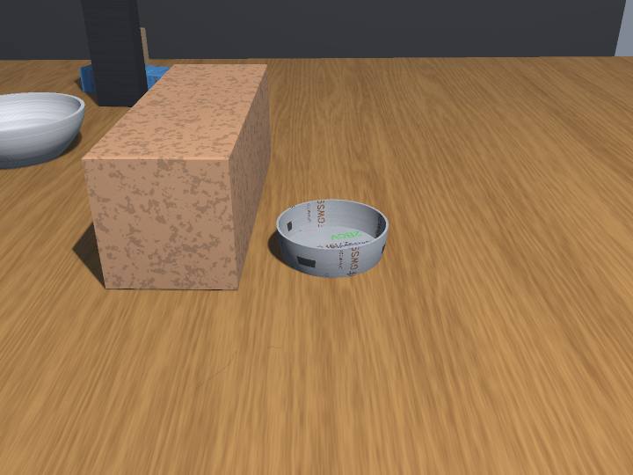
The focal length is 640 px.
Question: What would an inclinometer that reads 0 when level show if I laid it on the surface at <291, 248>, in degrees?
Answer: 86

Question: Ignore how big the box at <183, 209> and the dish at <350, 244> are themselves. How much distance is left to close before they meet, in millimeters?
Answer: 15

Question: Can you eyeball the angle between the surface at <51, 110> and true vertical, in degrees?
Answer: 27

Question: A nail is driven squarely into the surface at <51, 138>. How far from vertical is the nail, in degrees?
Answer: 65

